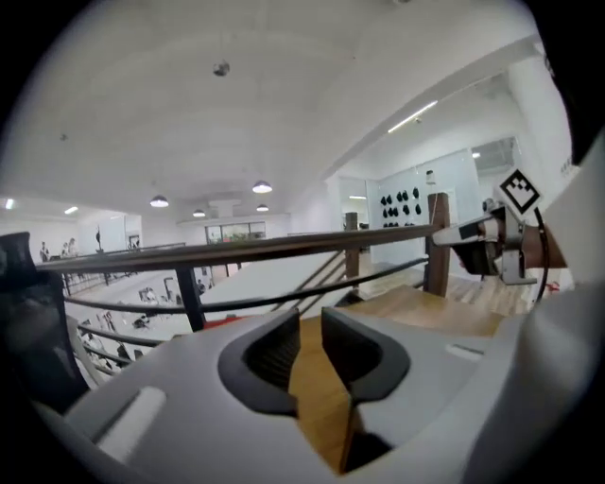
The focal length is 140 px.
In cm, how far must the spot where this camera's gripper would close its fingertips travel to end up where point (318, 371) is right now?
26.3

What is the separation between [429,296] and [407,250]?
119.76 inches

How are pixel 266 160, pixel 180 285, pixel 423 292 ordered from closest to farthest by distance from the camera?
1. pixel 180 285
2. pixel 423 292
3. pixel 266 160

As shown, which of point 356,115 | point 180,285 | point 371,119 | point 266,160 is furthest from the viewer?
point 266,160

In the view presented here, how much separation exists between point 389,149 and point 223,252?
4.103 m

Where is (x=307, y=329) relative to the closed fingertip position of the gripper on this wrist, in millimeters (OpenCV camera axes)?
(3, 219, 282)

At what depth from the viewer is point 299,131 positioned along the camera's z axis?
2.809 m

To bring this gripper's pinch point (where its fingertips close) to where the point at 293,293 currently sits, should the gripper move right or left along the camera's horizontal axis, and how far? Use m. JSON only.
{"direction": "left", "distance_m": 0.050}

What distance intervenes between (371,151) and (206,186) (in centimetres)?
515.3

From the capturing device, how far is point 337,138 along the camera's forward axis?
2.033 m

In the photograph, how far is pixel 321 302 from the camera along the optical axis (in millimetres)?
1953

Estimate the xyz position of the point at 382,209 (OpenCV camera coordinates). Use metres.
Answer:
(2.145, -0.857, 3.564)

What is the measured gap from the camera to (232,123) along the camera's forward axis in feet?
7.150

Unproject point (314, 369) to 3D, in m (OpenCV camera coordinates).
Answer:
(0.022, 0.282, 0.246)

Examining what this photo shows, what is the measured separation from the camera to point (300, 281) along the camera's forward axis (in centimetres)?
198.7

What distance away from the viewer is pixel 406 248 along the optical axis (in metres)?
2.864

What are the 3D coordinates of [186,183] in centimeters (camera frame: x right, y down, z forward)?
(-379.6, -183.5, 363.1)

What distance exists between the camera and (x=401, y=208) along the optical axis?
2966mm

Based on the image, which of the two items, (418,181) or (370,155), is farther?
(370,155)

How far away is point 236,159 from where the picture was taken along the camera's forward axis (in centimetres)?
331.1

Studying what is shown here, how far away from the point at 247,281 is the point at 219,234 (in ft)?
13.346

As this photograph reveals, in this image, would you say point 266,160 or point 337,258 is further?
point 266,160

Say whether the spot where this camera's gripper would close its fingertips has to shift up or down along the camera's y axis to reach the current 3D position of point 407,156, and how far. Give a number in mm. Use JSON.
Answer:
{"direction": "up", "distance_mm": 1929}

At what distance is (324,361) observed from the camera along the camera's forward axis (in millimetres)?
265

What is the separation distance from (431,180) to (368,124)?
108.9 cm

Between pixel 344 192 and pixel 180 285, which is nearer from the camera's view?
pixel 180 285

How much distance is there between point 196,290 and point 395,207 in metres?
3.925
